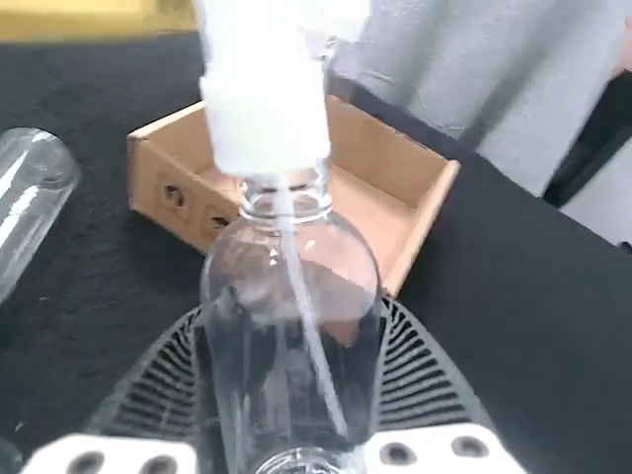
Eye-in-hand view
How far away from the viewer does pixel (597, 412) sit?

Approximately 26.2 centimeters.

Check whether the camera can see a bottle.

yes

